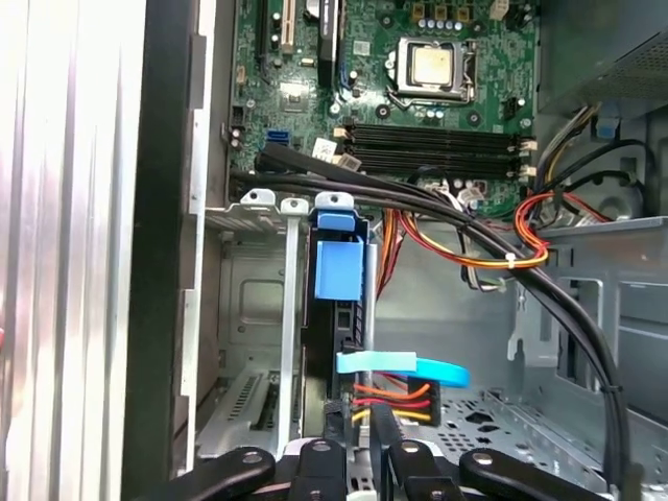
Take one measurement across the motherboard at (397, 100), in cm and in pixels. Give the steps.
Actual size ~ 24.6 cm
Opposite edges: (233, 90), (533, 110)
Size in pixels = sqrt((533 - 233)**2 + (110 - 90)**2) = 301 px
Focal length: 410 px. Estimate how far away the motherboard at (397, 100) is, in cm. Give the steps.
Distance from the camera = focal length * actual size / size in pixels = 410 * 24.6 / 301 = 33.5 cm
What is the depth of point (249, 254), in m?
0.34
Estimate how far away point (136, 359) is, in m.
0.16
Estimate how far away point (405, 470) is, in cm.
9.7
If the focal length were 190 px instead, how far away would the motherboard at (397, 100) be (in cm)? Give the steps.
Distance from the camera = focal length * actual size / size in pixels = 190 * 24.6 / 301 = 15.5 cm
